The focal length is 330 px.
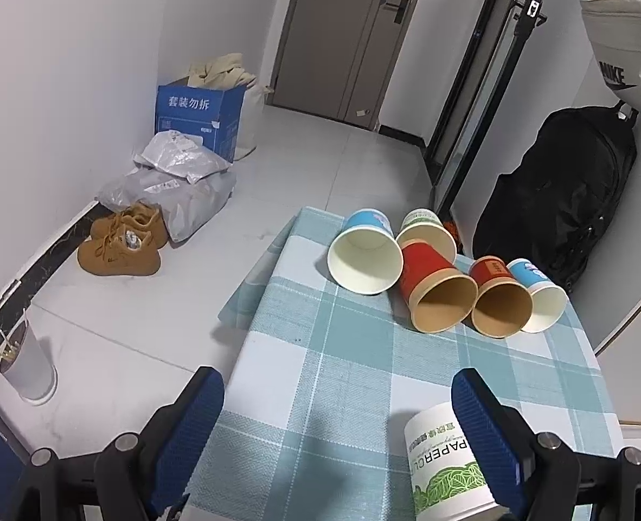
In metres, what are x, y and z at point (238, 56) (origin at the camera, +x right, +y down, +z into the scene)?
(-0.350, -0.861, 1.188)

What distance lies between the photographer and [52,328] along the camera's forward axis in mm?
608

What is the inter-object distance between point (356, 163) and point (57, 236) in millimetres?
1454

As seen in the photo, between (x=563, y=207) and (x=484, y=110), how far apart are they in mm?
575

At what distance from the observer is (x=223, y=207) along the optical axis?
1.139 m

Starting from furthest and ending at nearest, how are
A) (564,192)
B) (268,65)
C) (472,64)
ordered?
(268,65) → (472,64) → (564,192)

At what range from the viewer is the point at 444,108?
1.932 m

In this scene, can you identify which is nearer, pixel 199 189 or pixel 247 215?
pixel 199 189

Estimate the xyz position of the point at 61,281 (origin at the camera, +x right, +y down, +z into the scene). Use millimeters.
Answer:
(-710, 40, 712)

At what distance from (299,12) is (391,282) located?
238.7 centimetres

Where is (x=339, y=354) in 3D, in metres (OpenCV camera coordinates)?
(0.015, 0.075, 0.262)

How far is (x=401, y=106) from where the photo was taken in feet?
7.251

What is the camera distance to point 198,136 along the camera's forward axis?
1106 millimetres

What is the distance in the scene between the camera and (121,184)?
911 mm

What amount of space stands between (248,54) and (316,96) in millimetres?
649

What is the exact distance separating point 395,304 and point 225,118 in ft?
3.514

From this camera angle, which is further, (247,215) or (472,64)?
(472,64)

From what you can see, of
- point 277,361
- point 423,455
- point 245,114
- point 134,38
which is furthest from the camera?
point 245,114

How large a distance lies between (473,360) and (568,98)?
836mm

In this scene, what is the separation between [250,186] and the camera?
4.270 ft

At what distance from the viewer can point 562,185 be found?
0.467m

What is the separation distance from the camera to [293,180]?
142.0 cm

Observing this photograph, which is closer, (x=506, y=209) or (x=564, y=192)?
(x=564, y=192)
